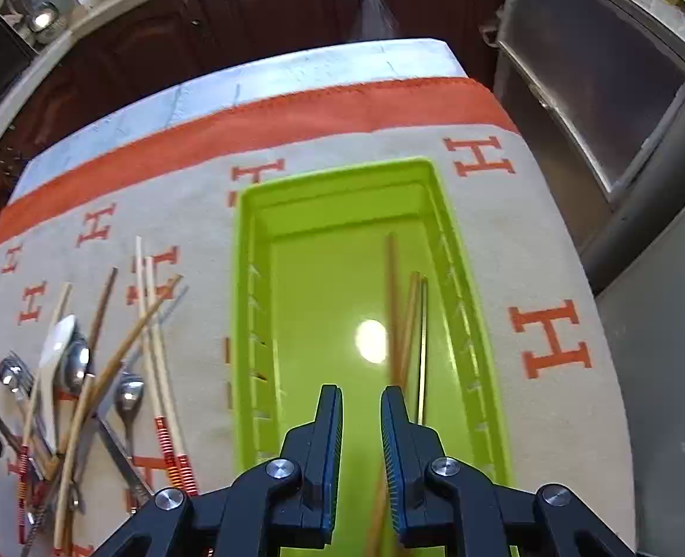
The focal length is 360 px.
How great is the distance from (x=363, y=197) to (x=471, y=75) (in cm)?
94.3

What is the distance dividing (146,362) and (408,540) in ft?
0.707

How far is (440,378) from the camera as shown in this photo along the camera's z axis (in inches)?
7.35

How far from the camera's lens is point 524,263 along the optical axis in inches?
8.39

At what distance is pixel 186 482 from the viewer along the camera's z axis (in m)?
0.178

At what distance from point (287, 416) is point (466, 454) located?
100mm

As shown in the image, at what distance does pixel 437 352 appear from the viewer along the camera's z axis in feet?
0.635

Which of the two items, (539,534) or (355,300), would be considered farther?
(355,300)

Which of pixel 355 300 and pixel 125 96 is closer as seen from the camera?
pixel 355 300

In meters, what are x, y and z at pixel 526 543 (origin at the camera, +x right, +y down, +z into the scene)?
(0.040, 0.057, 0.056)

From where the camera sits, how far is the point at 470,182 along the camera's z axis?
247 millimetres

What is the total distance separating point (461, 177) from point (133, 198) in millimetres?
287

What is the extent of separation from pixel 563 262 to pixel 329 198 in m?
0.160

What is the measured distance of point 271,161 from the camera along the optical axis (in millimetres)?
284

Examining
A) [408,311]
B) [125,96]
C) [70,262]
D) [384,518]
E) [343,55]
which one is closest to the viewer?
[384,518]

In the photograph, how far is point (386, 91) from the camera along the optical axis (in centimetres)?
31.0

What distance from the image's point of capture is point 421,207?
226 mm

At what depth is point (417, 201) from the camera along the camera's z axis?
223 millimetres

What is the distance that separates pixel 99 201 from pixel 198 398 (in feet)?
0.812

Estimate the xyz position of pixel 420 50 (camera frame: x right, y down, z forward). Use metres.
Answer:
(0.087, -0.268, 0.355)

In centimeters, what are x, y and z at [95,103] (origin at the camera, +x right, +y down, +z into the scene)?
(-67.2, -49.1, 72.9)

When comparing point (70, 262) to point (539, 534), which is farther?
point (70, 262)

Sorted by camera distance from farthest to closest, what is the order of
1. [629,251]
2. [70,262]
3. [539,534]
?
1. [629,251]
2. [70,262]
3. [539,534]
